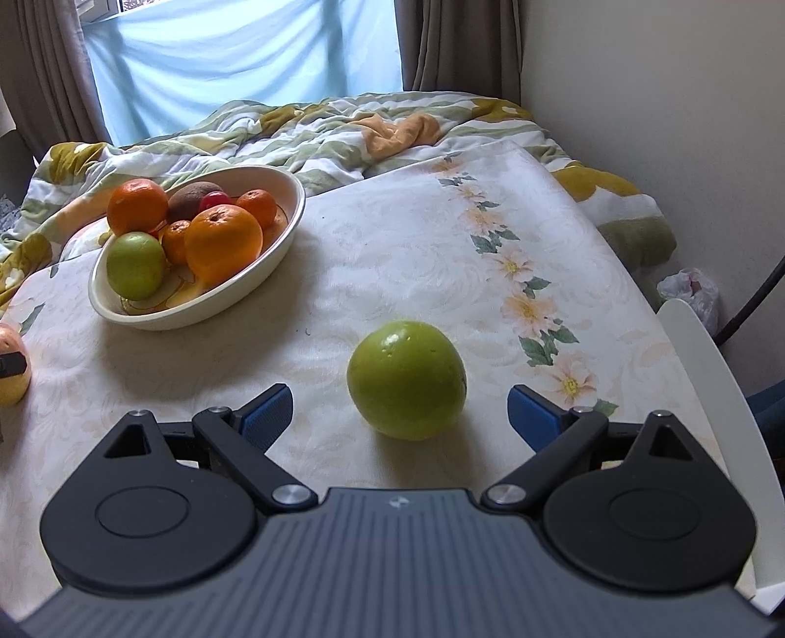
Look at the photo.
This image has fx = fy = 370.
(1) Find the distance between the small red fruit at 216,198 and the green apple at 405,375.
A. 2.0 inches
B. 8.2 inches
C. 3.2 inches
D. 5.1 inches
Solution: B. 8.2 inches
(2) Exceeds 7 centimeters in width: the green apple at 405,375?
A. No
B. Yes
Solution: A. No
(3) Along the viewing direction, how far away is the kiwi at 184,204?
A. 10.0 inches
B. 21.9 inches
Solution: A. 10.0 inches
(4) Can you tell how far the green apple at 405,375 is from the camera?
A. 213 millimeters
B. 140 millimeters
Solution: B. 140 millimeters
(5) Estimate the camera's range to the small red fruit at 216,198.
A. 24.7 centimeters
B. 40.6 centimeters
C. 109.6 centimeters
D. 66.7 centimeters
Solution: A. 24.7 centimeters
